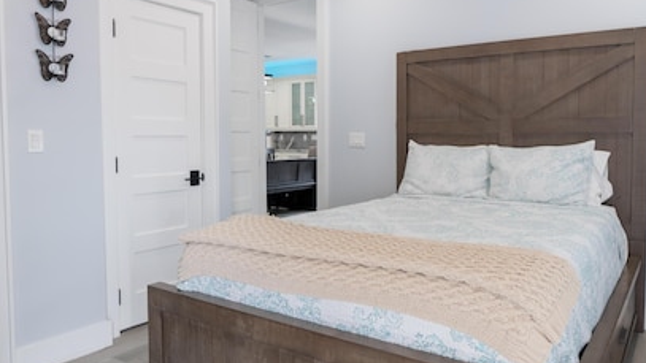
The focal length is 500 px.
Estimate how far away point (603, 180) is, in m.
2.979
